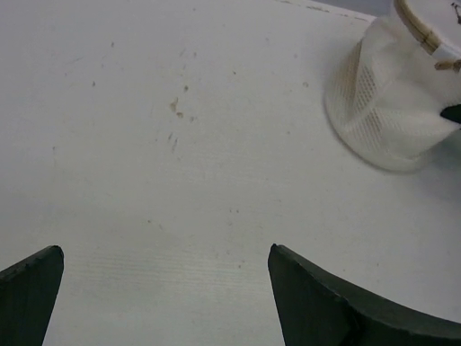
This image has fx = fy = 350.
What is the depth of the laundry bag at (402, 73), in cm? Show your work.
Real size ≈ 12.6 cm
Endpoints: (359, 41), (447, 107)
Apparent size = sqrt((447 - 359)^2 + (107 - 41)^2) = 110 px
Depth = focal length * real size / apparent size = 350 * 12.6 / 110 = 40.1 cm
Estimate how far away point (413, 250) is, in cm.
40.3
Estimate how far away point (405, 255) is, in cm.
39.8
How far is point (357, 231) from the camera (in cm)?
39.6
